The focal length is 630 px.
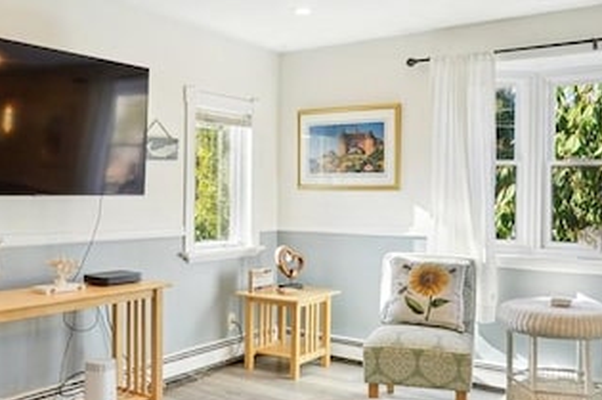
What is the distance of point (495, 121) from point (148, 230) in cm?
234

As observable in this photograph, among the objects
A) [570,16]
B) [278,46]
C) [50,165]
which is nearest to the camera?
[50,165]

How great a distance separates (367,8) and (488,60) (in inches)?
33.2

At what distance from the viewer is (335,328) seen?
4.79 m

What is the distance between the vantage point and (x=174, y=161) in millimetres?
4208

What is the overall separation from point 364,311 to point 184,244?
1400mm

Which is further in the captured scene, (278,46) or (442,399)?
(278,46)

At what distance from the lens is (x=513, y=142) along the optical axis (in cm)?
413

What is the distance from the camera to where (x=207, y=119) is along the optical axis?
14.8ft

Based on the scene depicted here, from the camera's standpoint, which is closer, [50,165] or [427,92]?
[50,165]

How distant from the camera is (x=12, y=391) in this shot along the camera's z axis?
130 inches

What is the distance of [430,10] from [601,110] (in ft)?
4.03

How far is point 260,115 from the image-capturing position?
4.93 metres

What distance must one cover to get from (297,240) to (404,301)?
4.53 feet

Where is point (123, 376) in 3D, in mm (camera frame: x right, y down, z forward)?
(-1039, 1037, 3775)

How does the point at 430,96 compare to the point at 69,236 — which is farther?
the point at 430,96

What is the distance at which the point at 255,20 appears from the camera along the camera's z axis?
13.6ft

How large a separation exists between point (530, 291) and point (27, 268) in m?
2.91

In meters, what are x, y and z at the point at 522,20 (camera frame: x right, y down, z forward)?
(1.39, -1.13, 3.92)

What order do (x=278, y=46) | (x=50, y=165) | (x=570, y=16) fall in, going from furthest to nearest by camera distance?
(x=278, y=46) → (x=570, y=16) → (x=50, y=165)

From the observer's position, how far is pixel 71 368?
3582mm

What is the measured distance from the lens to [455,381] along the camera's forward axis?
3.43m

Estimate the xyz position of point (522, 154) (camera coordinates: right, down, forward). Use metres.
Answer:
(1.46, -0.30, 4.09)
